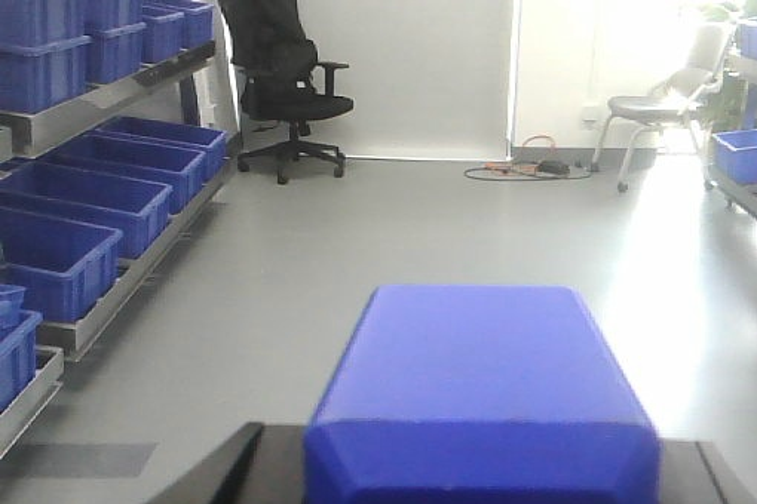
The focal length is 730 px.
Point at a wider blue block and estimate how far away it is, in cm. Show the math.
Pixel: (483, 448)
Edges: (307, 495), (656, 498)
Size in the image = √((656 − 307)² + (498 − 495)²) = 349 px
True size ≈ 4.2 cm
Distance from the camera = focal length × true size / size in the image = 730 × 4.2 / 349 = 8.8 cm
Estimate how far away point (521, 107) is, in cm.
427.6
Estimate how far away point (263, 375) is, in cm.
213.7
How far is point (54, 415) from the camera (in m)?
1.941
